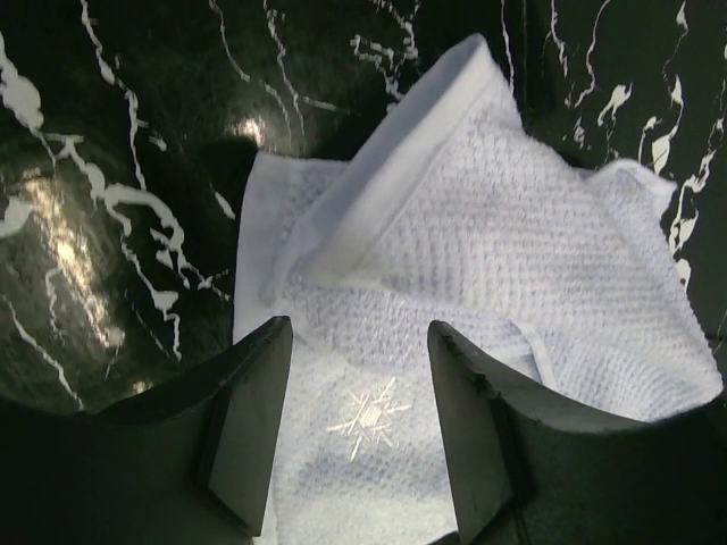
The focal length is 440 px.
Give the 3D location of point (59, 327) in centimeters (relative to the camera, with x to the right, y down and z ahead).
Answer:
(-10.0, 1.7, 14.4)

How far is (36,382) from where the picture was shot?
0.15 metres

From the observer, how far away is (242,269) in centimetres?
16.0

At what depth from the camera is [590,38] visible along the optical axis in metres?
0.19

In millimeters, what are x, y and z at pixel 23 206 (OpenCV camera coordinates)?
(-101, -21, 129)

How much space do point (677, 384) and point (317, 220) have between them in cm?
21.3

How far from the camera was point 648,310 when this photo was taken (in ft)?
0.62

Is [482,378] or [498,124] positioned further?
[498,124]

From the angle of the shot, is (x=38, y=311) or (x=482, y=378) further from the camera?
(x=38, y=311)

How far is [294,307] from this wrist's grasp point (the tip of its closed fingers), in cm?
2.9

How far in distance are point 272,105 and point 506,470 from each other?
0.13 meters

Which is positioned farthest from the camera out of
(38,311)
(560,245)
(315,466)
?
(315,466)

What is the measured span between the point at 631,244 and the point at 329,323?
144 millimetres

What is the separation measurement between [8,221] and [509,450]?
147mm

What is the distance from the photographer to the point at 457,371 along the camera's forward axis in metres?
0.11

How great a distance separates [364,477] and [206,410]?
170mm

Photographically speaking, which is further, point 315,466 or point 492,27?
point 315,466

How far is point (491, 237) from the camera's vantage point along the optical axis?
0.15 m

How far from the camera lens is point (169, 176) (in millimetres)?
142

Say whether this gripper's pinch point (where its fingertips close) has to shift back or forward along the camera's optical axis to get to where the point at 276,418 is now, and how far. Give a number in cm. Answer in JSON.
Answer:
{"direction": "back", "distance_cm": 2.0}

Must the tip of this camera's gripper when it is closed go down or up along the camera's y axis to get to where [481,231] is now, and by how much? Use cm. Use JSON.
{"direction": "up", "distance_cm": 3.5}

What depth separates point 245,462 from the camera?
98 millimetres

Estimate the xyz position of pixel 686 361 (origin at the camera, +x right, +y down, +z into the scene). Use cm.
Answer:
(15.4, 4.1, 20.9)

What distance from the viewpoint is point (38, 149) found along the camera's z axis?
12.6 centimetres

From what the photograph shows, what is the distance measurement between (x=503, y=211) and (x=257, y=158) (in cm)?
8.8

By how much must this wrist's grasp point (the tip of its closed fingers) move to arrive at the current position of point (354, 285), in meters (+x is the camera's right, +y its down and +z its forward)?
(-0.002, -0.016, 0.006)

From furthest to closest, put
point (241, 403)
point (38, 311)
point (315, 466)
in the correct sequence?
point (315, 466) → point (38, 311) → point (241, 403)
